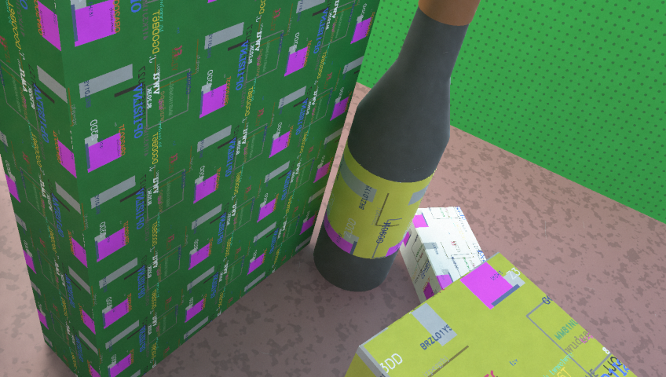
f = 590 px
### In the actual world, point (411, 373) is how far from point (286, 78)? Tell me briefly.
About 0.164 m, straight-line.

### If you measured from the camera, how much farther would point (328, 206) be than point (411, 373)? Tell me briefly.
0.239 m behind.

### please estimate depth for the bottle at (393, 151)
Tell me briefly.
Close to 0.344 m.

### Which sits closer to the camera, point (286, 78) or point (632, 200), in this frame? Tell me briefly.
Point (286, 78) is in front.

